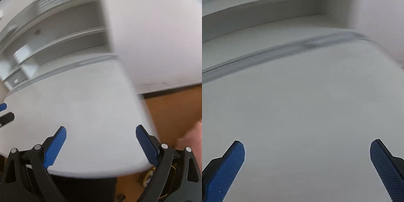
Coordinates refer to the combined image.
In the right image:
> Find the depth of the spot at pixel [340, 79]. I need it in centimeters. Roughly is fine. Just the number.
31
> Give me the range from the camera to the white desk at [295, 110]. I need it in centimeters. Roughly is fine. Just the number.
26
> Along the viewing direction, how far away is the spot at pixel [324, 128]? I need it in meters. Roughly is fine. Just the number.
0.24
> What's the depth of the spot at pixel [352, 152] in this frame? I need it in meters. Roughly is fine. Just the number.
0.22
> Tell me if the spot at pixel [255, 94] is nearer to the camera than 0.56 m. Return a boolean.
true
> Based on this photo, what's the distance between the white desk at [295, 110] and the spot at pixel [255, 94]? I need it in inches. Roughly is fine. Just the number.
3
